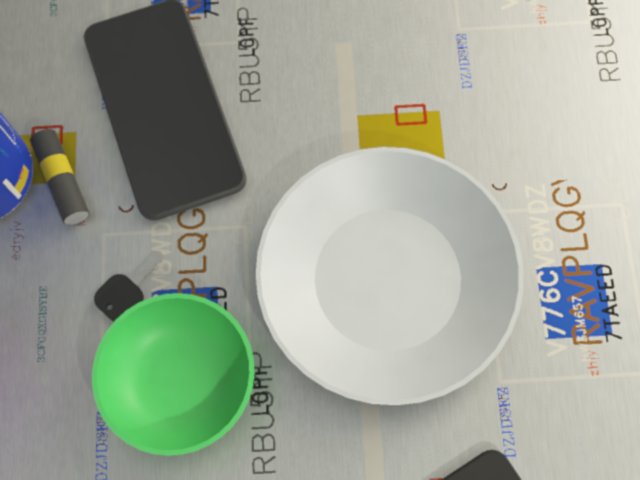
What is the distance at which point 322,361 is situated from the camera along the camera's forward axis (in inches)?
22.19

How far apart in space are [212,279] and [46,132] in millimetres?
150

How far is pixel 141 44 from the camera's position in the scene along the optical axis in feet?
2.106

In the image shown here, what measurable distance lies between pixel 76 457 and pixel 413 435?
0.209m

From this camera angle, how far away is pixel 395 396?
1.808 feet

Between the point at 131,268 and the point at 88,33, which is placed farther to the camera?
the point at 88,33

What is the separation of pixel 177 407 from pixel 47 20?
0.974 ft

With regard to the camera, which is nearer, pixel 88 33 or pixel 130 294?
pixel 130 294

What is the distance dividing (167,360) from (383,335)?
0.138 m

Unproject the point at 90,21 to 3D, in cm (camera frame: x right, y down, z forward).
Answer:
(-16.5, -15.7, 65.8)

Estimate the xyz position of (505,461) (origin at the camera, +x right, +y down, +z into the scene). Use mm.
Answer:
(112, 134, 552)

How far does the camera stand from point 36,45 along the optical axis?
0.652m

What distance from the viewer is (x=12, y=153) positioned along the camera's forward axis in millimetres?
579

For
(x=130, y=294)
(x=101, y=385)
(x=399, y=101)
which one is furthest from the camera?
(x=399, y=101)

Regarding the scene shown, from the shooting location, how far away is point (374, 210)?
606mm

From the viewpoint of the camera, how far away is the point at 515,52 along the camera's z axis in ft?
2.116

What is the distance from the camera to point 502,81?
63.8 centimetres
